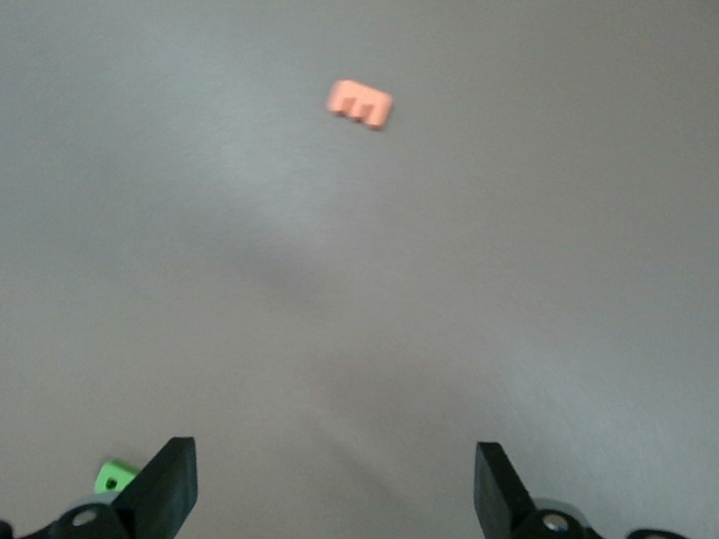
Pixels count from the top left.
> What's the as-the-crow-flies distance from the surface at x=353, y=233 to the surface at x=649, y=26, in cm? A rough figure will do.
Approximately 22 centimetres
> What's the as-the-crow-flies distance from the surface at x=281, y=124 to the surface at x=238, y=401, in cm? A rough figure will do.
Approximately 17 centimetres
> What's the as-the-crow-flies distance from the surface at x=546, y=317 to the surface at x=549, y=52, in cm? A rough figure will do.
Approximately 17 centimetres
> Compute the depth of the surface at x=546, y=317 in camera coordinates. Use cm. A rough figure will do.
Approximately 29 centimetres
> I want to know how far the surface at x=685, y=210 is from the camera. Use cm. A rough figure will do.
Approximately 29 centimetres
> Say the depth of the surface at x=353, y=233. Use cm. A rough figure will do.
Approximately 30 centimetres
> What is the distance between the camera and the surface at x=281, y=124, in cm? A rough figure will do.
Approximately 30 centimetres
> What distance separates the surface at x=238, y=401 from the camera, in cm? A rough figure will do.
Approximately 30 centimetres
